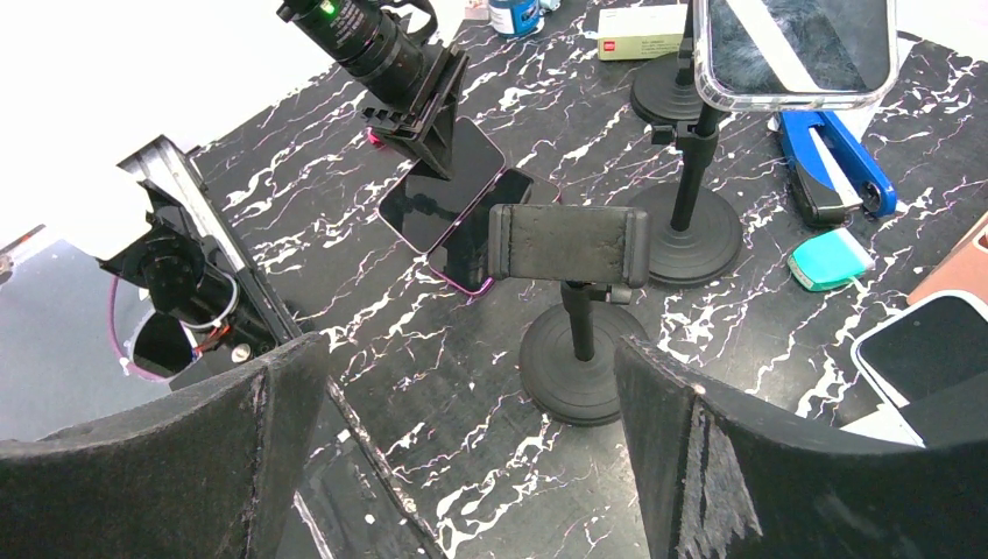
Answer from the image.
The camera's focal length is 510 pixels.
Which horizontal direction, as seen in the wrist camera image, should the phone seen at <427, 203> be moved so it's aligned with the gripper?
Right.
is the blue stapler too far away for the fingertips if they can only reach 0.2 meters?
Yes.
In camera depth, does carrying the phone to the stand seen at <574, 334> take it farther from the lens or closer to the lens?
Closer.
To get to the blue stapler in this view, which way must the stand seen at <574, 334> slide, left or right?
Right.
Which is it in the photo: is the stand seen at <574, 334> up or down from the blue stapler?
Down.
